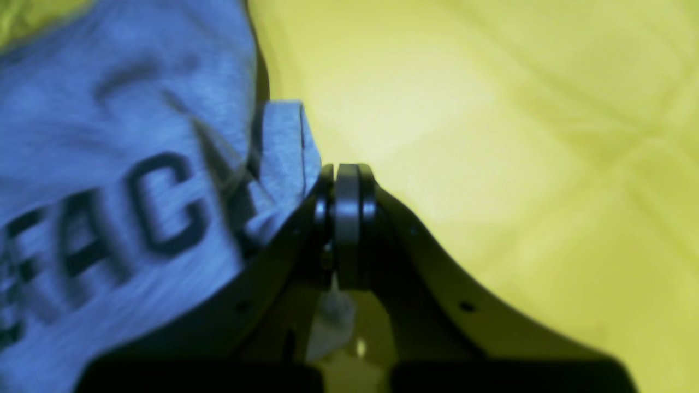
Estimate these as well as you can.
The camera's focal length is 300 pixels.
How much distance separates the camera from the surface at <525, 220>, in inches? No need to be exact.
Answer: 7in
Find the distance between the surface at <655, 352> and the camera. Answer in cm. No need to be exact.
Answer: 15cm
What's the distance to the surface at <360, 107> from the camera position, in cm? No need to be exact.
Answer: 19cm
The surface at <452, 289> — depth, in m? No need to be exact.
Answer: 0.06m
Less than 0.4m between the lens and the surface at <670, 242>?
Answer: yes
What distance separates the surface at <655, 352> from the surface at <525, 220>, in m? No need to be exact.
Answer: 0.09m
